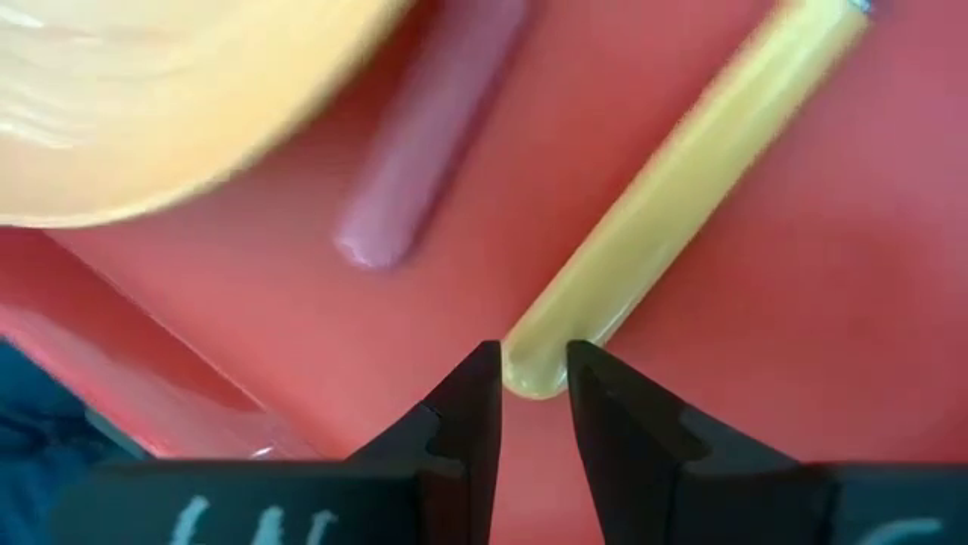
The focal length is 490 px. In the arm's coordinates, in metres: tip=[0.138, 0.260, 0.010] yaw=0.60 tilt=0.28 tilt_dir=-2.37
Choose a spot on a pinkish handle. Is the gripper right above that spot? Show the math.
Pinkish handle: at (425, 129)
Spot straight below the gripper: (535, 351)
Gap right in the image ≈ -0.027 m
Gap up in the image ≈ 0.047 m
Image right, in the arm's axes = (cos(yaw), sin(yaw)) = (cos(0.60), sin(0.60)) = (0.825, 0.565)
Image up, in the arm's axes = (-sin(yaw), cos(yaw)) = (-0.565, 0.825)
Move = gap right · image right + gap up · image up = -0.027 · (0.825, 0.565) + 0.047 · (-0.565, 0.825) = (-0.049, 0.024) m
New position = tip + move = (0.138, 0.260) + (-0.049, 0.024) = (0.089, 0.284) m
Distance to move = √((-0.049)² + 0.024²) = 0.055 m
Lined up (within 0.02 m)? 0.055 ≥ 0.02, so no
